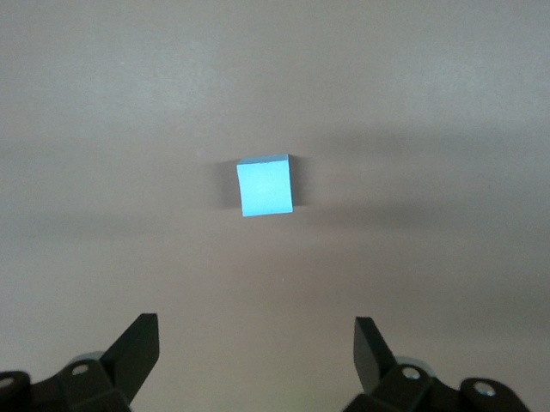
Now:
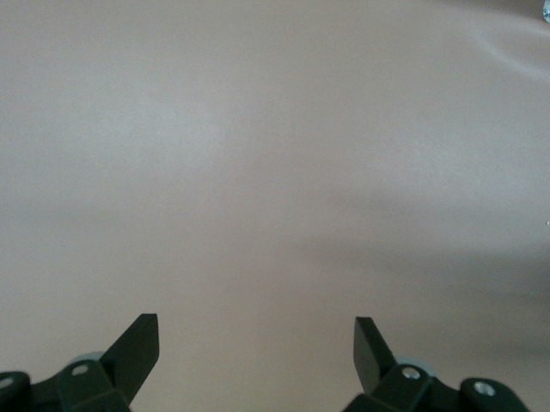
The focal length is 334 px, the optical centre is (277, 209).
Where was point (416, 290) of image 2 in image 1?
[502, 233]
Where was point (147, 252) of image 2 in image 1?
[138, 229]
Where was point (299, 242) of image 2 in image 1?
[338, 189]
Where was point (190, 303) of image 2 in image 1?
[205, 285]
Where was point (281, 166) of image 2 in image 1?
[301, 84]
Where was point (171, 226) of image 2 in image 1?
[163, 190]
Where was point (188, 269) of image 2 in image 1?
[196, 243]
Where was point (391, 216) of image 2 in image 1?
[464, 136]
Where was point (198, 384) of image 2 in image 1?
[231, 377]
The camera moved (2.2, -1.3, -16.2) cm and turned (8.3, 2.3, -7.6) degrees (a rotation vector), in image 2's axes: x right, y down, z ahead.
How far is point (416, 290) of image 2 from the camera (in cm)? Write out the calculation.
Match in image 1: (502, 233)
Lens distortion: small
With the camera's turn undone = (502, 233) rotated by (-8.3, -2.3, 7.6) degrees = (481, 310)
Disparity in x = 481 - 416 = 65 px
Pixels from centre = 481 - 277 = 204 px
Depth = (focal length * move right - pixels from centre * move ahead) / disparity = (334 * 2.2 - 204 * (-16.2)) / 65 = (734.8 - (-3304.8)) / 65 = 4039.6 / 65 = 62.1 cm
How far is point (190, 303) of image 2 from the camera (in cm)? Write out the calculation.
Match in image 1: (205, 285)
Lens distortion: small
With the camera's turn undone = (205, 285) rotated by (-8.3, -2.3, 7.6) degrees = (174, 327)
Disparity in y = 327 - 303 = 24 px
Pixels from centre = 327 - 209 = 118 px
Depth = (focal length * move down - pixels from centre * move ahead) / disparity = (334 * (-1.3) - 118 * (-16.2)) / 24 = (-434.2 - (-1911.6)) / 24 = 1477.4 / 24 = 61.6 cm
